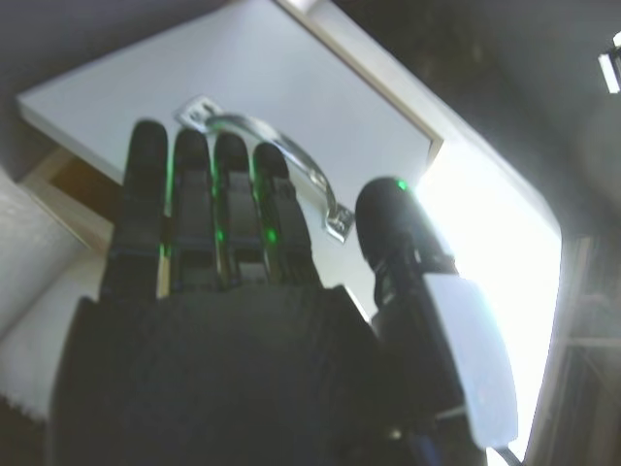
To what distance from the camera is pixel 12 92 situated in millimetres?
160

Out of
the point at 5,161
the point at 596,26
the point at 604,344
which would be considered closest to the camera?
the point at 5,161

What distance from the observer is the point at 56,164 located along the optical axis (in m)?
0.21

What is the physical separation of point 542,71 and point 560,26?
8.6 centimetres

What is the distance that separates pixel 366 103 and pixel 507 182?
0.49 m

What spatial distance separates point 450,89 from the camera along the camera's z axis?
0.75m

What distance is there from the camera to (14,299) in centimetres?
28.9

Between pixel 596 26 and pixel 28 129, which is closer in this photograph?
pixel 28 129

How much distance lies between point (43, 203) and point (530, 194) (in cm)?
83.1

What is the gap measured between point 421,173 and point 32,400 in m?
0.49

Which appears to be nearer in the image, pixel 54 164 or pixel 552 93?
pixel 54 164

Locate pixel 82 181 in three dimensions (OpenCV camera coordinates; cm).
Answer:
(-16.7, -5.0, 21.8)

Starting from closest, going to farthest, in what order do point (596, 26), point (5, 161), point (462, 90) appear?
point (5, 161) → point (596, 26) → point (462, 90)

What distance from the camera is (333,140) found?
0.29m

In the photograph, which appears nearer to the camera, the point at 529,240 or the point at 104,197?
the point at 104,197

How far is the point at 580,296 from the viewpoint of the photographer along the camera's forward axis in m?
2.04

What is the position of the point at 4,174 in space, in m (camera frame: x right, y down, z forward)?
(-0.197, -0.048, 0.185)

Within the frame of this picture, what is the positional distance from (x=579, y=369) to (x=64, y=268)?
258.6 cm

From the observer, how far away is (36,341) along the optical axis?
32.7 centimetres

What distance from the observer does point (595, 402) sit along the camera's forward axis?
168.6cm

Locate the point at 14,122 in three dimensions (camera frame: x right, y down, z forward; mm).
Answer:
(-175, -75, 170)

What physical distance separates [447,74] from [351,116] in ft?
2.00

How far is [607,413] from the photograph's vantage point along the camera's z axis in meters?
1.60
